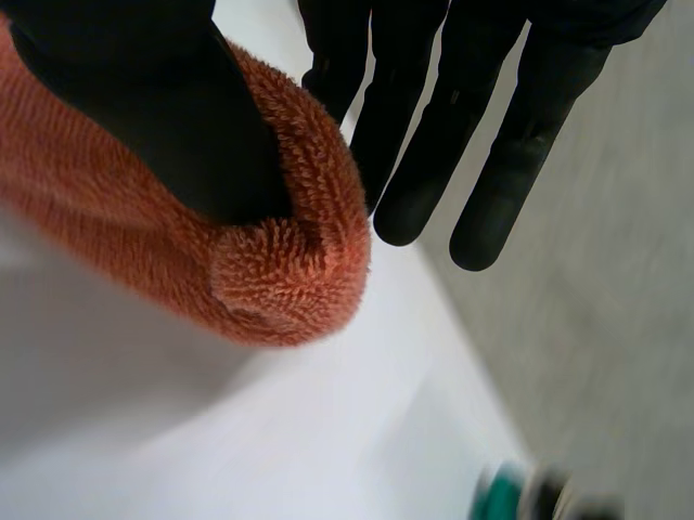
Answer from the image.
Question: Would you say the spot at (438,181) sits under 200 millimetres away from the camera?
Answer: Yes

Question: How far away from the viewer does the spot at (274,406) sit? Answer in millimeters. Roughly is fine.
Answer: 243 millimetres

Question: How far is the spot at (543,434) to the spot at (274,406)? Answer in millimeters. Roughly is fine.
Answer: 533 millimetres

